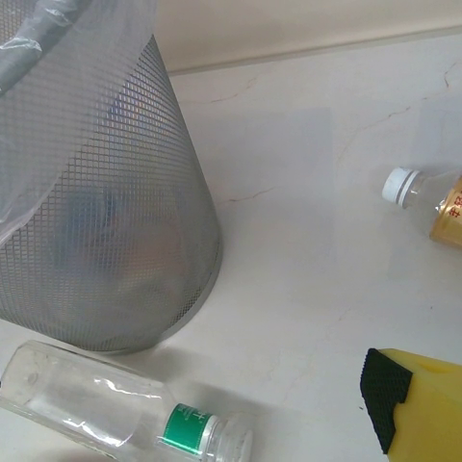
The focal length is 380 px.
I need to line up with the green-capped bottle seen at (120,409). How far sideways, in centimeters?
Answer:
About 4.3 centimetres left.
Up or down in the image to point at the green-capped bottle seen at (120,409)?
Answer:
Needs to go down.
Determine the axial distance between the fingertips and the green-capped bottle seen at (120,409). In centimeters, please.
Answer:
12.0 centimetres more.
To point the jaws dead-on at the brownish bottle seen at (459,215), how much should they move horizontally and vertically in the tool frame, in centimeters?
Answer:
It's 19.9 centimetres right and 3.7 centimetres down in the gripper's frame.
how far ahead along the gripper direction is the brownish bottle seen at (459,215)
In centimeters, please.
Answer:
17.5 centimetres more.
